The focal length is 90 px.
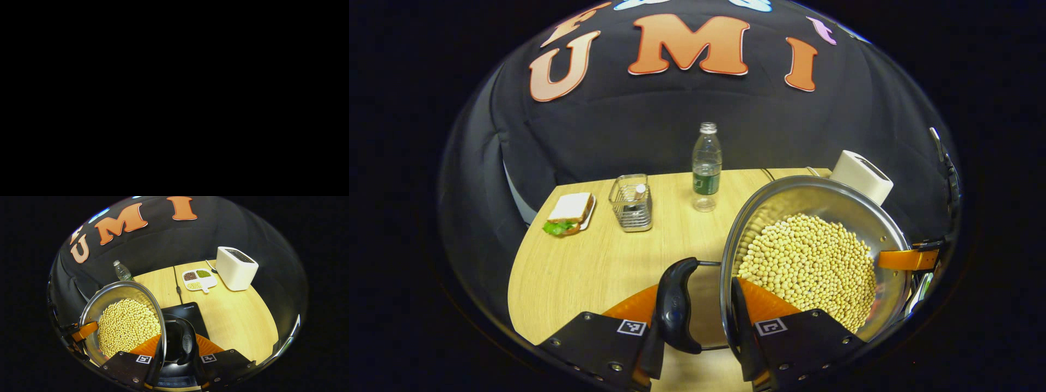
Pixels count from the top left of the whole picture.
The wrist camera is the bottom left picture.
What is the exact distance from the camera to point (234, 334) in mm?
221

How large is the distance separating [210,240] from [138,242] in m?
0.43

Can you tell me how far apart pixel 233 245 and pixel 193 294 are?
0.52 metres

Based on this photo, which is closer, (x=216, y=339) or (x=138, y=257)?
(x=216, y=339)

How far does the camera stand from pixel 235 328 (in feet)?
0.76

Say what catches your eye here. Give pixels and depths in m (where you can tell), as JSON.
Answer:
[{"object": "black induction cooktop", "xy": [188, 313]}, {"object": "white toaster", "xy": [235, 268], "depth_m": 0.253}]

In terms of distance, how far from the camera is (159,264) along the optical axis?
51.8 centimetres

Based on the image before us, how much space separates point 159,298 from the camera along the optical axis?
39.6cm

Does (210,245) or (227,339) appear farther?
(210,245)

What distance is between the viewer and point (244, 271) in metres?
0.23

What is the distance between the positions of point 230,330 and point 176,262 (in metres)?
0.51

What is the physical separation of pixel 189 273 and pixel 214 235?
1.085 ft

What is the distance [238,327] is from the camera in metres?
0.23

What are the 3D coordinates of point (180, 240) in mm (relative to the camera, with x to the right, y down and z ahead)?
(31, -353, 391)

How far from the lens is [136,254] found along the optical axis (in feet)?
1.40

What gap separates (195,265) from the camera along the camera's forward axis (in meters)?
0.51

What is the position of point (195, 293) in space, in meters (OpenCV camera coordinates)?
(0.091, -0.012, 0.370)

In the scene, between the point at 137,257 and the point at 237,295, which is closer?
the point at 237,295
